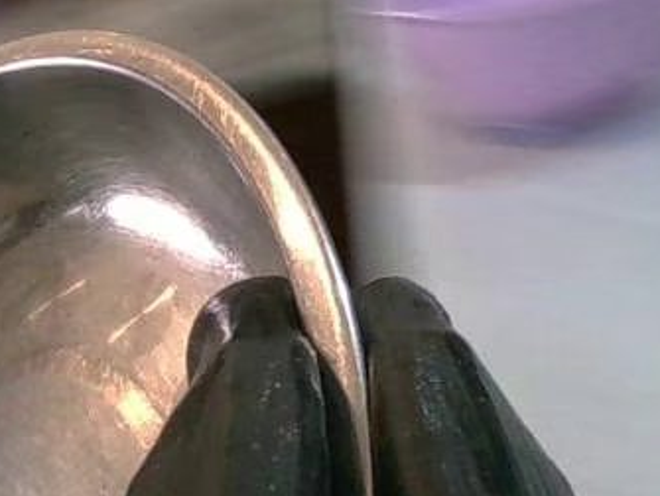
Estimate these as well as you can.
[request] Tell me the distance between the surface at (x=205, y=124) and the surface at (x=203, y=426).
[reply] Best guess: 5 centimeters.
[request] Is the surface at (x=182, y=130) nearer than 7 centimeters to the camera or not? Write 1 for yes and 0 for no.
[reply] 0
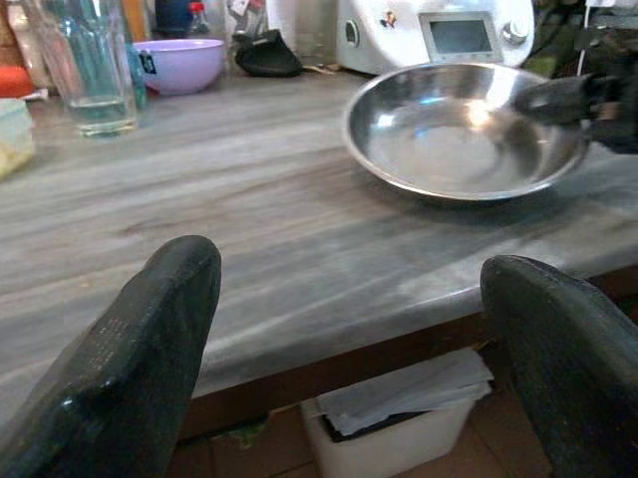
[request] Tell me the distance between the surface at (x=162, y=122) and the surface at (x=527, y=341).
[reply] Best guess: 41 centimeters.
[request] Is the surface at (x=159, y=371) nearer than 4.5 centimeters to the camera or not? Write 1 for yes and 0 for no.
[reply] 0
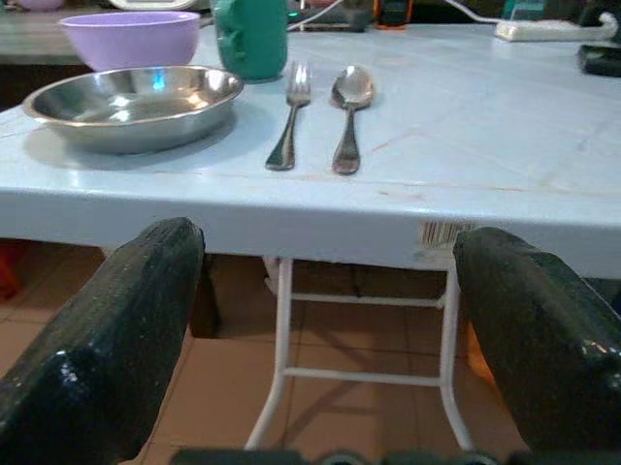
[request] Tell me the distance between the surface at (x=277, y=141) and the surface at (x=506, y=257).
[reply] Best guess: 22 centimeters.
[request] Is the surface at (x=506, y=257) nearer than 5.9 centimeters to the camera or not? Write 1 for yes and 0 for no.
[reply] 0
